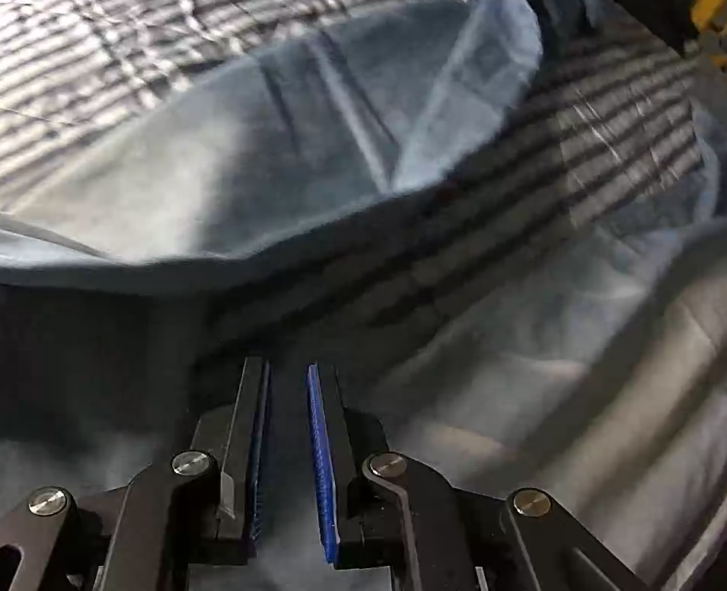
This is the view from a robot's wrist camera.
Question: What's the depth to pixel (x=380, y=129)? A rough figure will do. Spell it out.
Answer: Eleven inches

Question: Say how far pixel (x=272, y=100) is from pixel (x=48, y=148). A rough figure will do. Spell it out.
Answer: Six inches

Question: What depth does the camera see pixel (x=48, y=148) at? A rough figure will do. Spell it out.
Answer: Nine inches

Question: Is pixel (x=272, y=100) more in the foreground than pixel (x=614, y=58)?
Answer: Yes

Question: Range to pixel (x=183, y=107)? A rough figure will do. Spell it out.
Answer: Nine inches

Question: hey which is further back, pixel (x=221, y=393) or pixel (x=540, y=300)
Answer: Pixel (x=540, y=300)

